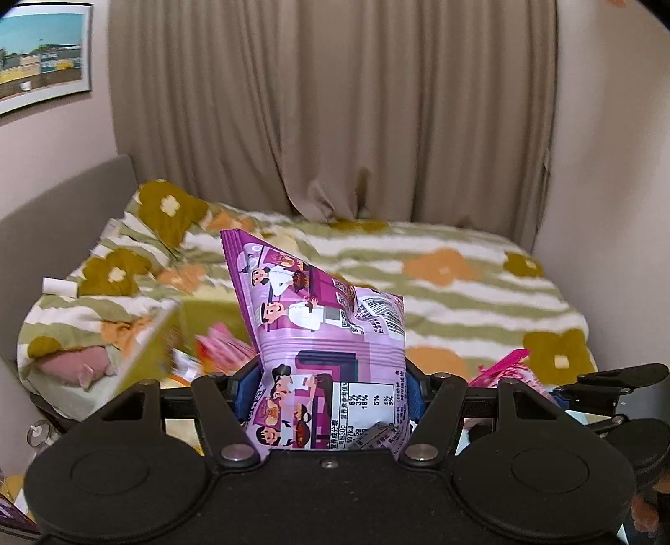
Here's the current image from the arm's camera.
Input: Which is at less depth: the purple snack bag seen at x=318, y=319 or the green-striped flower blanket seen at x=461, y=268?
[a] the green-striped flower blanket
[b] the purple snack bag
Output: b
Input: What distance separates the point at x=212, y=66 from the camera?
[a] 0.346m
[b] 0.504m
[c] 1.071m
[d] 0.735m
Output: c
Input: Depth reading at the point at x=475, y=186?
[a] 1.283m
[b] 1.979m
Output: a
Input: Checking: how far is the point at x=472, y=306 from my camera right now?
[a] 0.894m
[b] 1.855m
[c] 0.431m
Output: a
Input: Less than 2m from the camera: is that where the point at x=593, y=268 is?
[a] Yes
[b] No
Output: a
